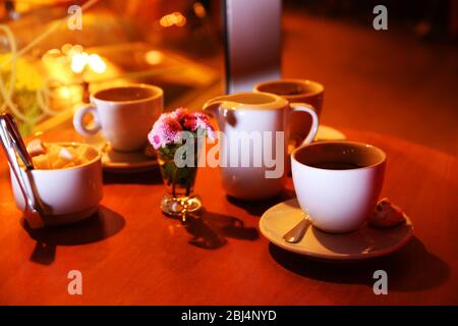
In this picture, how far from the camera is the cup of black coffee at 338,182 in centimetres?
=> The camera is 81.8 centimeters from the cup of black coffee at 338,182.
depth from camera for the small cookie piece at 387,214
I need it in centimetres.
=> Close to 85.3 centimeters.
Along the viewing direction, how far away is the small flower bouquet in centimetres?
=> It's about 91.1 centimeters away.
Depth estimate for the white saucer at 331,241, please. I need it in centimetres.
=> Looks like 83.3 centimeters.
